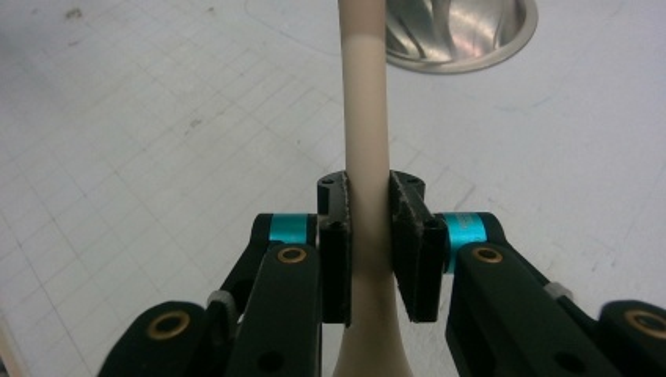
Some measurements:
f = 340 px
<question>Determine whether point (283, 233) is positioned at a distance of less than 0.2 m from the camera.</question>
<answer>yes</answer>
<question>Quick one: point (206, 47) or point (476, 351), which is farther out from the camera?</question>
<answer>point (206, 47)</answer>
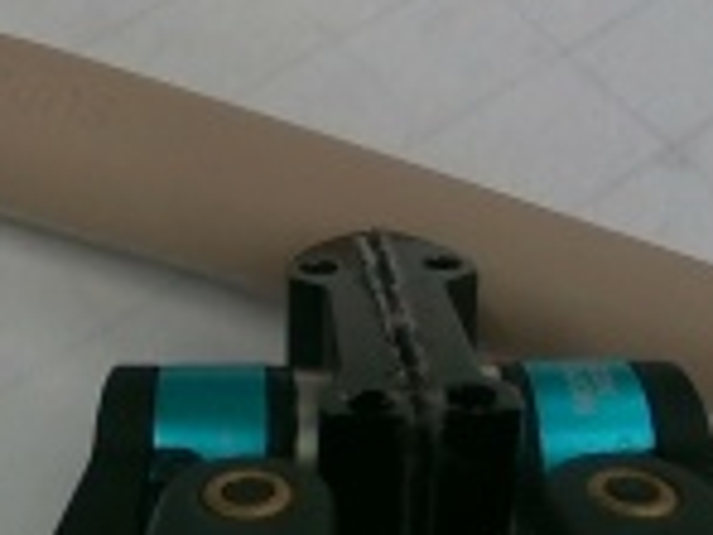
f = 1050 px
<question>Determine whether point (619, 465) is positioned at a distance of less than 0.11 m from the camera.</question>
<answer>yes</answer>
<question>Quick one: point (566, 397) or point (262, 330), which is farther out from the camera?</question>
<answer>point (262, 330)</answer>
